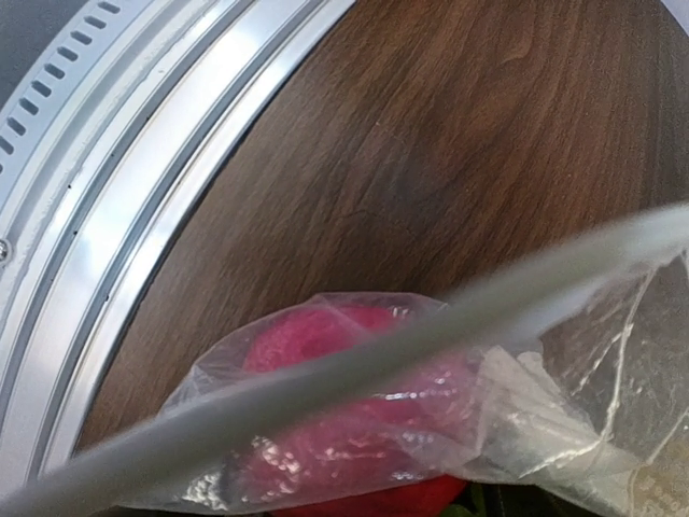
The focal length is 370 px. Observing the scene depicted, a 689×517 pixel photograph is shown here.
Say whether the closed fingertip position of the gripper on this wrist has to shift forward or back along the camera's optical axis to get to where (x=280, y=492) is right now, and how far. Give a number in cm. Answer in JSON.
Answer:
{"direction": "back", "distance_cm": 2.3}

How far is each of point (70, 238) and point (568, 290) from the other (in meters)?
0.248

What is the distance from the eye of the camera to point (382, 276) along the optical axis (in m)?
0.159

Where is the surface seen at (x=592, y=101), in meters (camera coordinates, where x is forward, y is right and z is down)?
(0.196, 0.166, -0.106)

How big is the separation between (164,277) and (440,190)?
130 mm

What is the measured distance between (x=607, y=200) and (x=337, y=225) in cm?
17.6

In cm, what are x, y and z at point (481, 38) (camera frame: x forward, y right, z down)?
(17.9, 7.8, -12.8)

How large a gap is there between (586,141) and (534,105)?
0.045m

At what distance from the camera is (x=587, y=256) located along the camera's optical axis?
18.3 centimetres

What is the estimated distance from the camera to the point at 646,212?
0.662ft

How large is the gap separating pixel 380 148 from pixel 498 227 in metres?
0.071

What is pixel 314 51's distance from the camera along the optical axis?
158mm

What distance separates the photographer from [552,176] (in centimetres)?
18.2

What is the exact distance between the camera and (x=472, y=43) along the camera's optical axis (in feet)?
0.581

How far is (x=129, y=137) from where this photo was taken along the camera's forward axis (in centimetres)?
13.7

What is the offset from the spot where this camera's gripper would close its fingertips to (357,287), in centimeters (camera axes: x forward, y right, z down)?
(6.4, 0.2, -4.1)

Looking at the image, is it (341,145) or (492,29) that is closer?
(341,145)

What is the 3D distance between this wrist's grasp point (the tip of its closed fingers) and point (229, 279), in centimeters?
8.6

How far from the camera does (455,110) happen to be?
0.562 ft

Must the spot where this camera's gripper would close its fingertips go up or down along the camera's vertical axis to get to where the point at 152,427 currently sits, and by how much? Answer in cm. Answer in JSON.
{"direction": "down", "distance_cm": 2.0}

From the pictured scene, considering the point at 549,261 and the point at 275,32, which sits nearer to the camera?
the point at 275,32

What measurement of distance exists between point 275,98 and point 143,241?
86 millimetres

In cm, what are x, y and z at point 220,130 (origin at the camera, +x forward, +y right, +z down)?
(14.6, -5.7, -5.5)

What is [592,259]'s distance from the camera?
0.183 meters
